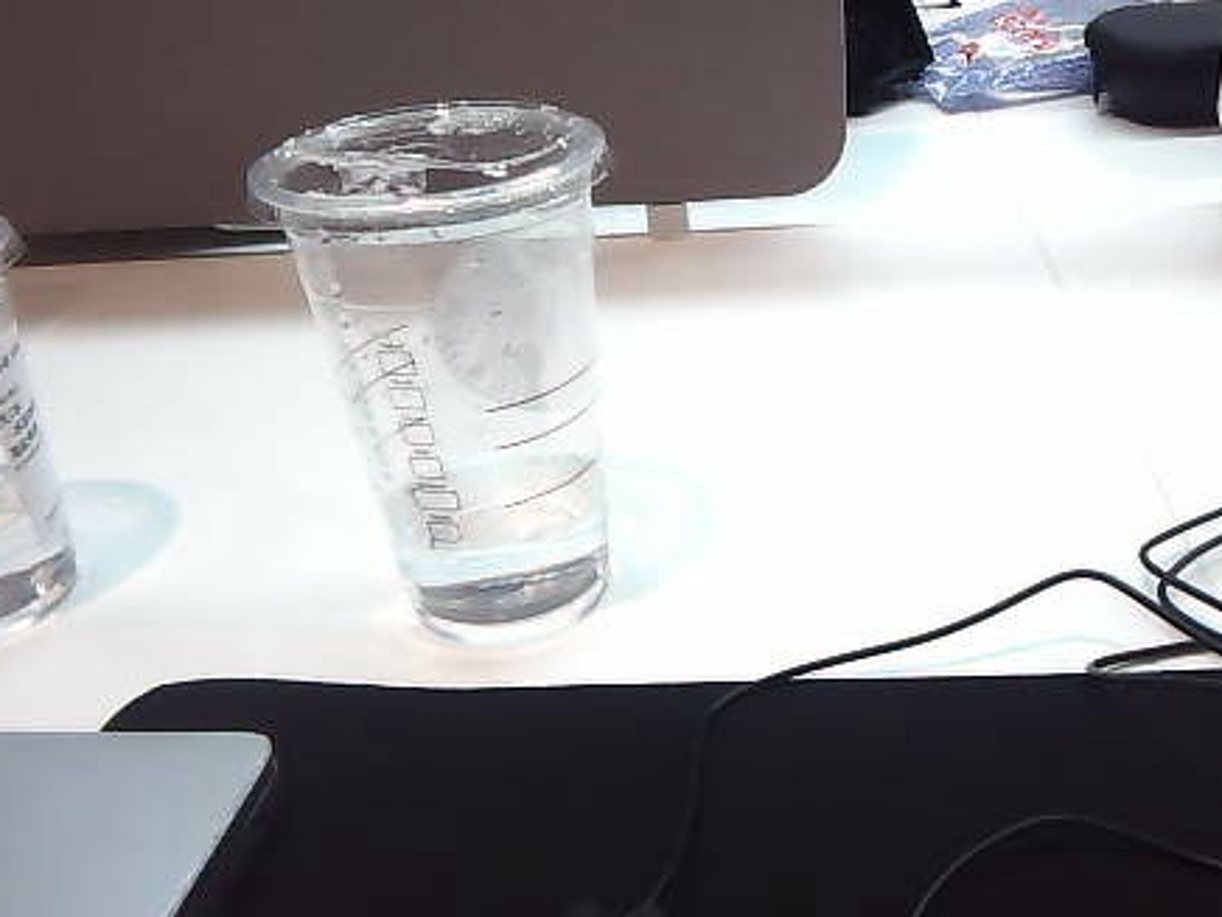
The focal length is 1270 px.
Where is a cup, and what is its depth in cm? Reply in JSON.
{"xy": [435, 220], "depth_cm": 31.9}
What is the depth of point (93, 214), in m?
0.727
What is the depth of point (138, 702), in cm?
37.3
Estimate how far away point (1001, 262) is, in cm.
67.1
